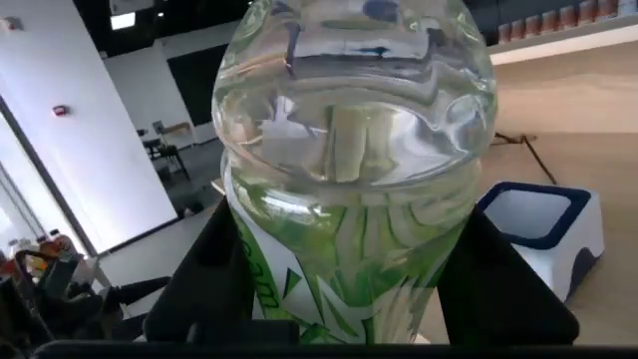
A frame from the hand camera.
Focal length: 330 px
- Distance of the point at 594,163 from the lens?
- approx. 18.9 in
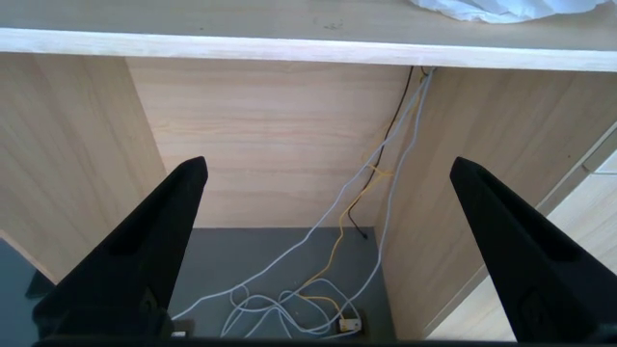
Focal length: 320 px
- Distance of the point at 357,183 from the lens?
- approx. 43.4 in
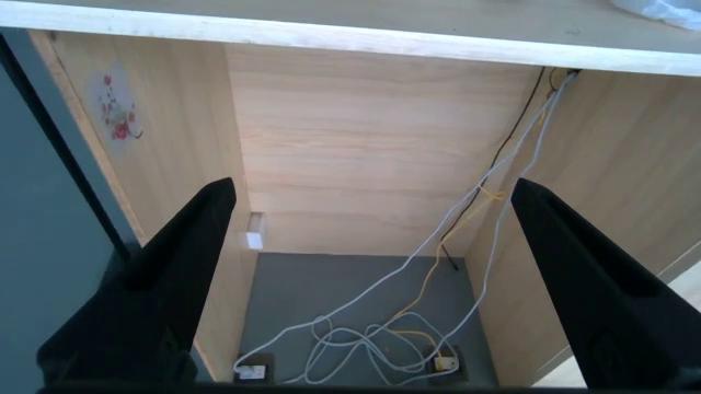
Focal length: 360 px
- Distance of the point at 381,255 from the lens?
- approx. 51.3 in
